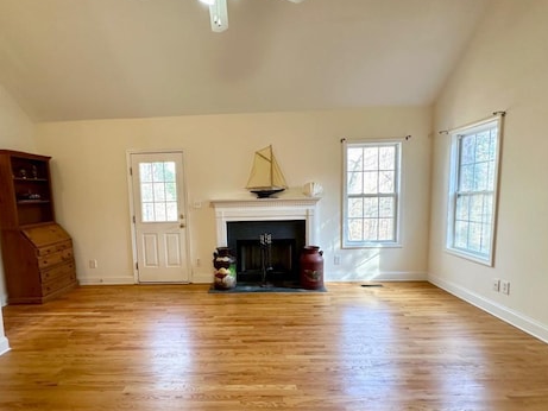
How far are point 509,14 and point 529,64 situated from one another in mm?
585

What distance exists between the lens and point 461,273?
400cm

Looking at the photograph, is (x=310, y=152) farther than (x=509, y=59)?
Yes

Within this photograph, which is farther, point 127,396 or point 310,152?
point 310,152

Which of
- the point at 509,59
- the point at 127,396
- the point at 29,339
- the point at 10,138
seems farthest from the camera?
the point at 10,138

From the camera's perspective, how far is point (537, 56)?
3035 millimetres

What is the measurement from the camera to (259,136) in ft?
15.2

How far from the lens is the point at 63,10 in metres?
3.26

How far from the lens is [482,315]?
11.2 feet

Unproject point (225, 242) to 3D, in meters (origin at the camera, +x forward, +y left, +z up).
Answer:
(4.55, 0.73, -0.57)

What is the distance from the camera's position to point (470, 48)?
392 cm

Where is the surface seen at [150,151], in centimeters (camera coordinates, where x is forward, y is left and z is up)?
(457, 183, 78)

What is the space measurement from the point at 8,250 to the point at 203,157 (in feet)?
9.15

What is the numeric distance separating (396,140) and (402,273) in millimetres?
1915

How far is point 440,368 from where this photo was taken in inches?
92.5

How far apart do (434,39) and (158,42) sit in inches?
122

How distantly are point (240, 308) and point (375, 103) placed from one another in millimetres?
3286

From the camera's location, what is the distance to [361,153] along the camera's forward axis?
475cm

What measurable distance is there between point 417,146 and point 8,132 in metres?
5.58

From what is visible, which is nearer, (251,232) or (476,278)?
(476,278)

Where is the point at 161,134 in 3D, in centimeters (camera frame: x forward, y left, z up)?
(458, 167, 102)

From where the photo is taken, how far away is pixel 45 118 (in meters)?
4.40

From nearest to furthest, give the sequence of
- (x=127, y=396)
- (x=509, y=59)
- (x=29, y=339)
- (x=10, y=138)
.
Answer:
1. (x=127, y=396)
2. (x=29, y=339)
3. (x=509, y=59)
4. (x=10, y=138)
